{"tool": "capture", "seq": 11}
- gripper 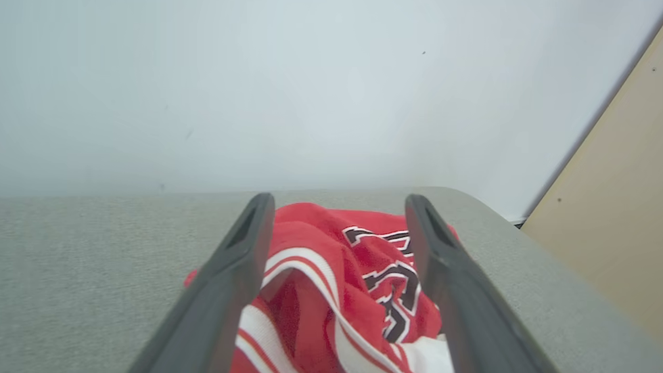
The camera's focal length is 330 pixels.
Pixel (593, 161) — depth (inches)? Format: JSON {"result_in": 45.9}
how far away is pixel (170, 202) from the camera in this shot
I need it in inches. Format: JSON {"result_in": 13.3}
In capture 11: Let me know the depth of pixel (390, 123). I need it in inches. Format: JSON {"result_in": 26.3}
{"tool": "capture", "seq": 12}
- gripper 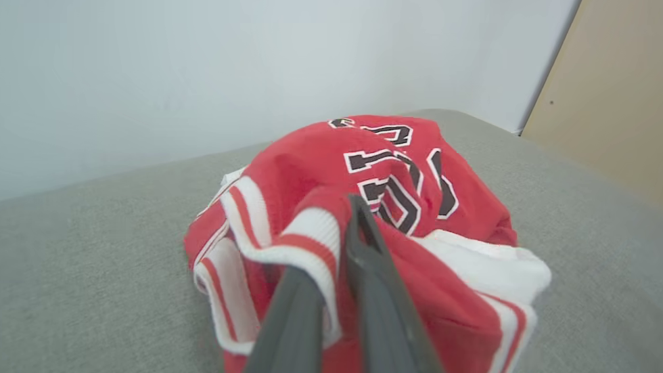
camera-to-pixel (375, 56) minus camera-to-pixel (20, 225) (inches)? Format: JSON {"result_in": 16.5}
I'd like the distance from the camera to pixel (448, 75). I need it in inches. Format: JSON {"result_in": 33.5}
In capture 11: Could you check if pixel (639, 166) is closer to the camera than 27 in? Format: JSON {"result": false}
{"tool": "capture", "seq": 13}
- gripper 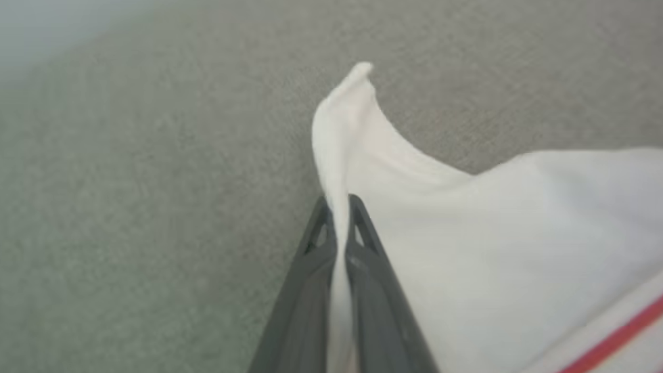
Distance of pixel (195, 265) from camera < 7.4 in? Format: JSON {"result": true}
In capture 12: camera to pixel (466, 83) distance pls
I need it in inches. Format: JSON {"result_in": 36.3}
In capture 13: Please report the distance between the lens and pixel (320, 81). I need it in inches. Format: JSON {"result_in": 6.8}
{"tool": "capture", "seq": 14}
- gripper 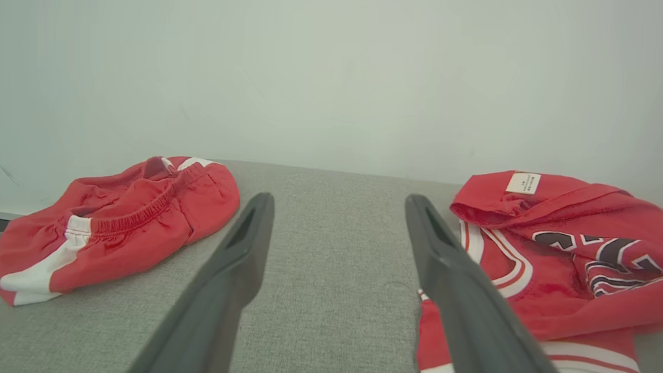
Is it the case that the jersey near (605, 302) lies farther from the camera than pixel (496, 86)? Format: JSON {"result": false}
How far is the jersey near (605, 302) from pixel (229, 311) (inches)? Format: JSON {"result_in": 10.7}
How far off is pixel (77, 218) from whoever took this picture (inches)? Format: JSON {"result_in": 10.8}
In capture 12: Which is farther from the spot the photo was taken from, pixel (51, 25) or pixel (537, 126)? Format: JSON {"result": "pixel (537, 126)"}
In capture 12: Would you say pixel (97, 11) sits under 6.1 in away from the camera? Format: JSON {"result": false}
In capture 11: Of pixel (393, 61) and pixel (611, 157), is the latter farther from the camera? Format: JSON {"result": true}
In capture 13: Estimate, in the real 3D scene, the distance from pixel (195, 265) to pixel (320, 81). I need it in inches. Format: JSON {"result_in": 4.2}
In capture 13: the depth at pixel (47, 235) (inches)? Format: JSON {"result_in": 5.3}
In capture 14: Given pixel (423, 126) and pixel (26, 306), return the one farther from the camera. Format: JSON {"result": "pixel (423, 126)"}
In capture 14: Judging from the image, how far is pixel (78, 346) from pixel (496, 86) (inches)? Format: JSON {"result_in": 26.8}
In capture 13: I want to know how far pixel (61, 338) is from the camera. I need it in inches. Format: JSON {"result_in": 4.7}
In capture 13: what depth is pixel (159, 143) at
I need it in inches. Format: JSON {"result_in": 6.1}
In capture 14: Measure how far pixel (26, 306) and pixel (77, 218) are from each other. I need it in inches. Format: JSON {"result_in": 3.1}
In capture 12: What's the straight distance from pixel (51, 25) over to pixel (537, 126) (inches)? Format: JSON {"result_in": 59.6}
